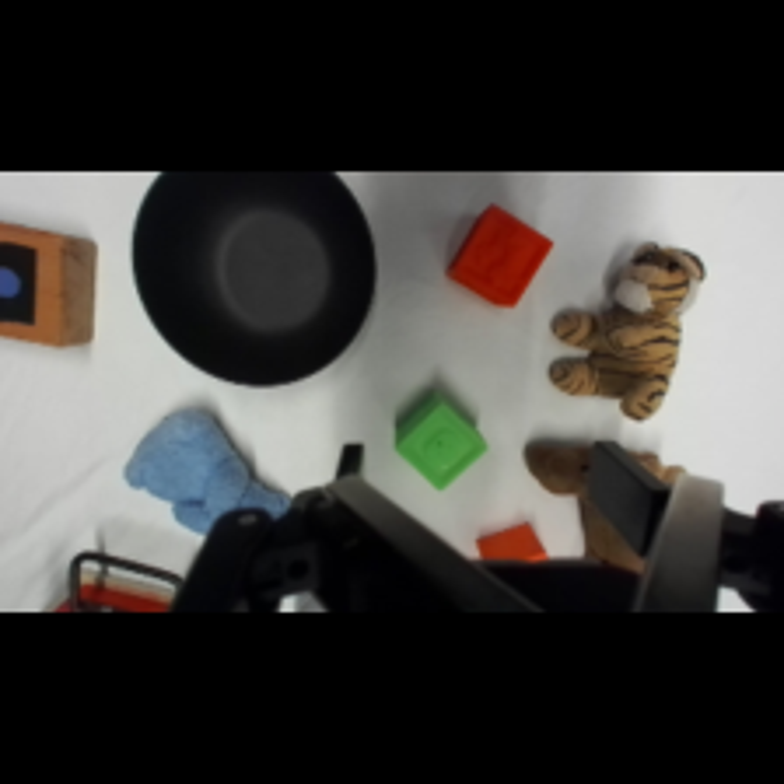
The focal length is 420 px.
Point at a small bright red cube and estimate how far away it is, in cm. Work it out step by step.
Pixel: (498, 257)
Edges: (468, 239), (530, 278)
Span in the image = √((530 − 468)² + (278 − 239)²) = 73 px
Physical span ≈ 5.6 cm
Distance from the camera = focal length × physical span ÷ span in the image = 420 × 5.6 ÷ 73 = 32.2 cm
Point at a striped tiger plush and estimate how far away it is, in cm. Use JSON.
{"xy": [621, 337], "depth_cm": 32.0}
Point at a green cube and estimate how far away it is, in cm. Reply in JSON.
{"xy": [439, 439], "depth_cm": 34.9}
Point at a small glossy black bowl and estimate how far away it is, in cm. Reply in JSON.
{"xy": [257, 274], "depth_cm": 36.1}
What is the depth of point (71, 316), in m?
0.344
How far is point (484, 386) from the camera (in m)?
0.388
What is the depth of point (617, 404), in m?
0.394
